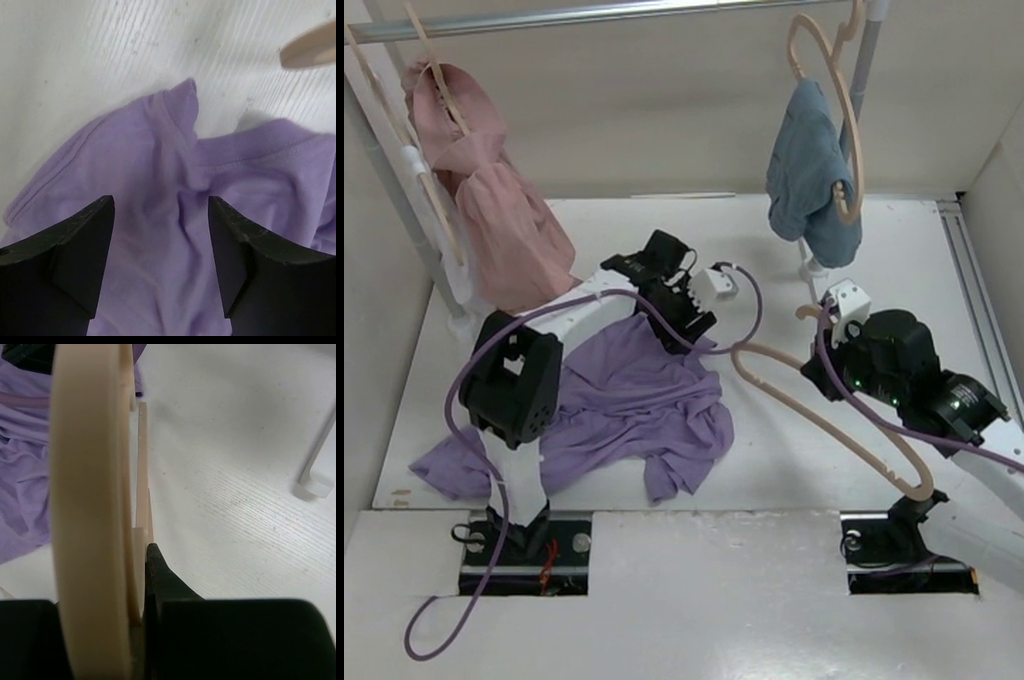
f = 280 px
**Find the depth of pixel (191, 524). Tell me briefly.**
Its depth is about 33.5 cm.

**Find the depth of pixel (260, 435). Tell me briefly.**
Its depth is about 34.0 cm.

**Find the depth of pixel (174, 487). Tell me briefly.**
Its depth is about 34.2 cm.

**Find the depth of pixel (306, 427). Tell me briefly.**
Its depth is about 33.7 cm.

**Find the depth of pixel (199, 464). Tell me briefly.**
Its depth is about 34.2 cm.

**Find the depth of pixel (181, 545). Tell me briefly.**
Its depth is about 33.4 cm.

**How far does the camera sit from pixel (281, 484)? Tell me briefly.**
33.3 cm from the camera.

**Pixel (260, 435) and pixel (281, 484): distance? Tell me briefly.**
That's roughly 6.4 cm.

